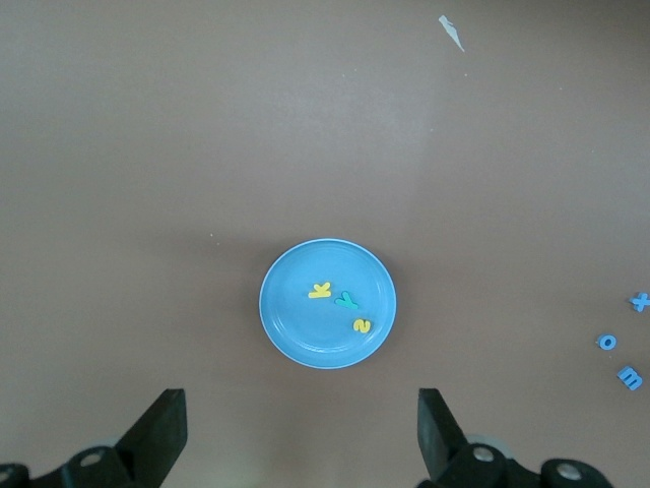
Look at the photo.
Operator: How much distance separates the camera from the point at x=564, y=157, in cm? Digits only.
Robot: 55.7
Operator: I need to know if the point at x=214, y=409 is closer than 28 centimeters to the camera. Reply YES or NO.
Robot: NO.
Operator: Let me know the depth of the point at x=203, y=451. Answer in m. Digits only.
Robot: 0.640
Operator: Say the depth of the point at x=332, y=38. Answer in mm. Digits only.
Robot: 521
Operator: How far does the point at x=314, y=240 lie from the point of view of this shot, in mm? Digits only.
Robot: 551
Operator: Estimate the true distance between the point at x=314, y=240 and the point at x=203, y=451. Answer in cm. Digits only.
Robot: 40.1
